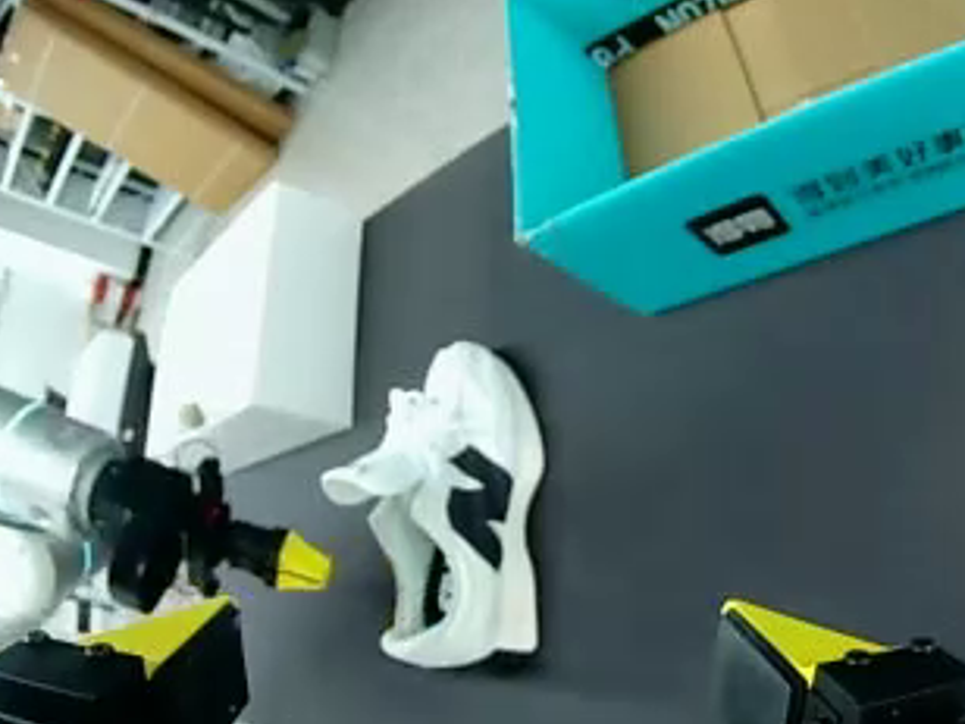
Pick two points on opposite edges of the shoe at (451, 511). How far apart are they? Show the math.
Real size ~ 22.9 cm
Endpoints: (409, 394), (502, 650)
Size in the image = sqrt((502 - 409)**2 + (650 - 394)**2) = 272 px
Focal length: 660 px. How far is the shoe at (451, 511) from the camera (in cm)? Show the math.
Depth = focal length * real size / size in the image = 660 * 22.9 / 272 = 55.6 cm
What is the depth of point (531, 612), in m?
0.52
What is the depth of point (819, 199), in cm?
36.3
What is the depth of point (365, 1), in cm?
321.2
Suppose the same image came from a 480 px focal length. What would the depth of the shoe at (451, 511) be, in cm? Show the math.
Depth = focal length * real size / size in the image = 480 * 22.9 / 272 = 40.4 cm
